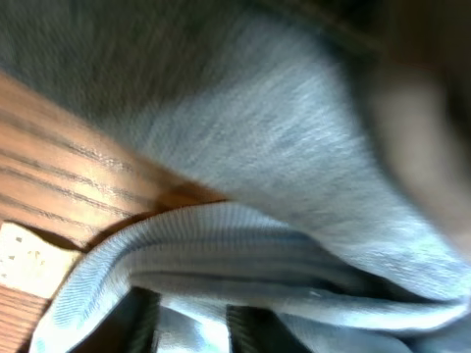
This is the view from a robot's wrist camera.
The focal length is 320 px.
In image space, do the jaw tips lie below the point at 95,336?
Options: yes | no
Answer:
no
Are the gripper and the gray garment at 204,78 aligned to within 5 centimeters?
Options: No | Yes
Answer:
No
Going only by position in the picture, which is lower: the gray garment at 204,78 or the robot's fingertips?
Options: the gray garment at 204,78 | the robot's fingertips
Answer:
the robot's fingertips
